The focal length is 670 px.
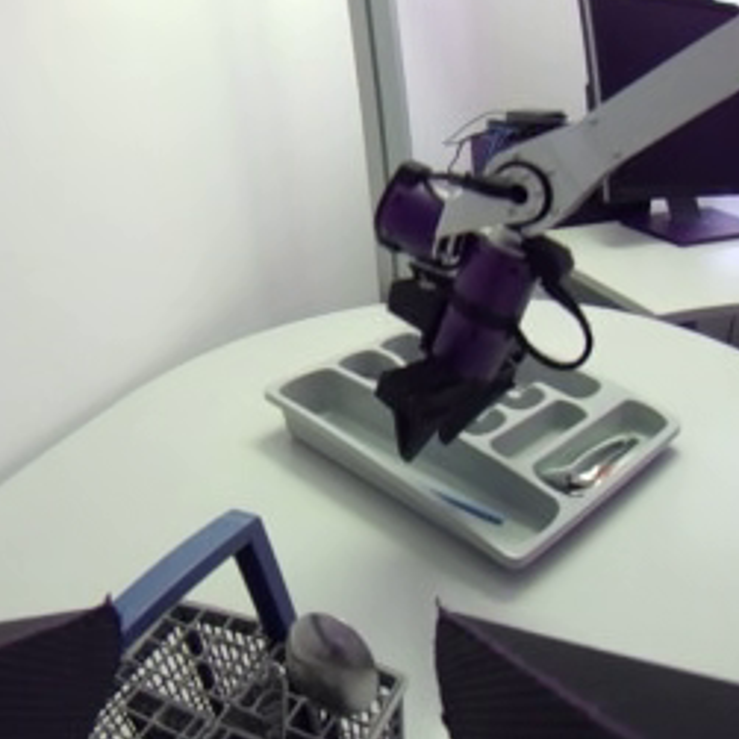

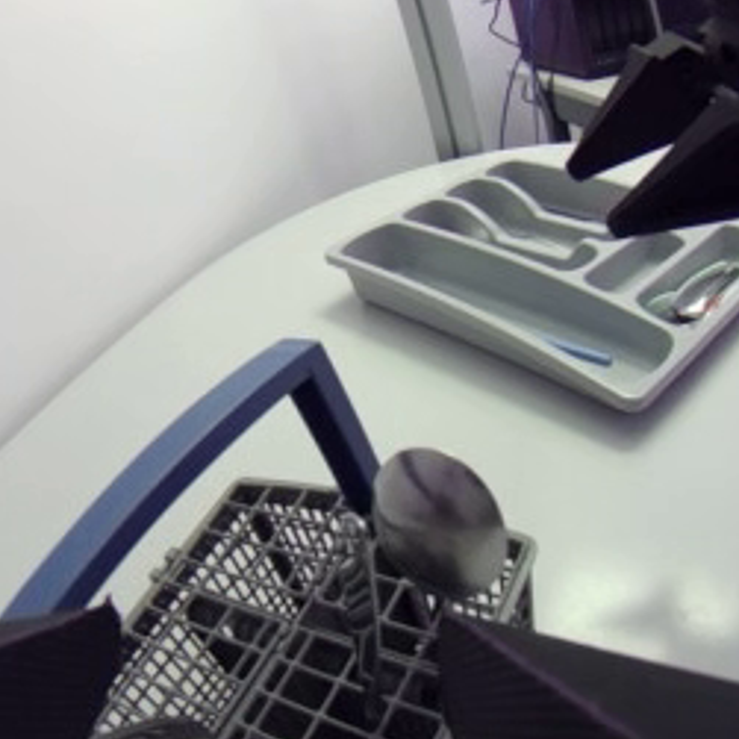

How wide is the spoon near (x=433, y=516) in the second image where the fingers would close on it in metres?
Something like 0.041 meters.
